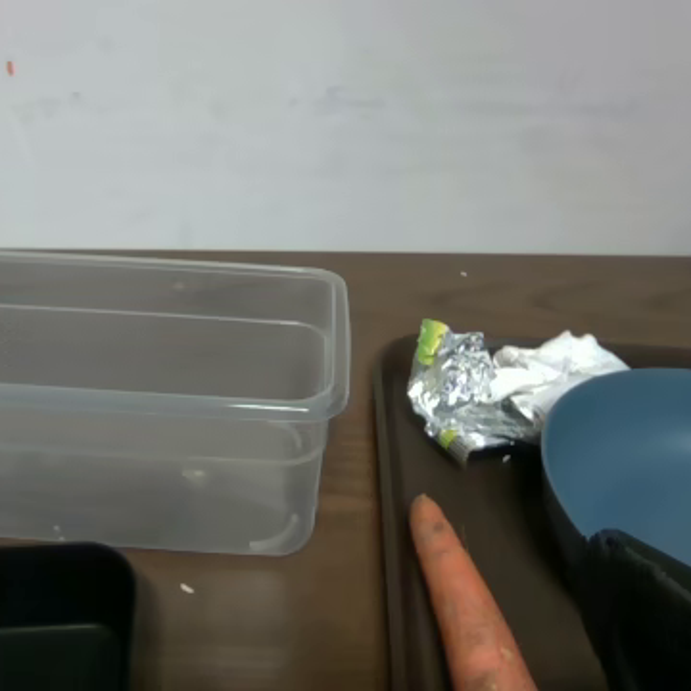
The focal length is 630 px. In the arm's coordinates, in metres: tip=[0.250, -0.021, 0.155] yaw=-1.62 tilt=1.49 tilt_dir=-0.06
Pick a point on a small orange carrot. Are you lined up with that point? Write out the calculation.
Small orange carrot: pixel (486, 665)
Where the gripper would land if it went straight down: below the image
Gap right in the image ≈ 0.082 m
Gap up in the image ≈ 0.072 m
Image right, in the arm's axes = (cos(yaw), sin(yaw)) = (cos(-1.62), sin(-1.62)) = (-0.049, -0.999)
Image up, in the arm's axes = (-sin(yaw), cos(yaw)) = (0.999, -0.049)
Move = gap right · image right + gap up · image up = 0.082 · (-0.049, -0.999) + 0.072 · (0.999, -0.049) = (0.068, -0.085) m
New position = tip + move = (0.250, -0.021) + (0.068, -0.085) = (0.318, -0.106) m
Distance to move = √(0.068² + (-0.085)²) = 0.109 m
Lined up (within 0.02 m)? 0.109 ≥ 0.02, so no
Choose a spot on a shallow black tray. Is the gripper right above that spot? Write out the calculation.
Shallow black tray: pixel (492, 498)
Where the gripper would land if it went straight down: below the image
Gap right in the image ≈ 0.120 m
Gap up in the image ≈ 0.182 m
Image right, in the arm's axes = (cos(yaw), sin(yaw)) = (cos(-1.62), sin(-1.62)) = (-0.049, -0.999)
Image up, in the arm's axes = (-sin(yaw), cos(yaw)) = (0.999, -0.049)
Move = gap right · image right + gap up · image up = 0.120 · (-0.049, -0.999) + 0.182 · (0.999, -0.049) = (0.176, -0.129) m
New position = tip + move = (0.250, -0.021) + (0.176, -0.129) = (0.426, -0.150) m
Distance to move = √(0.176² + (-0.129)²) = 0.218 m
Lined up (within 0.02 m)? 0.218 ≥ 0.02, so no
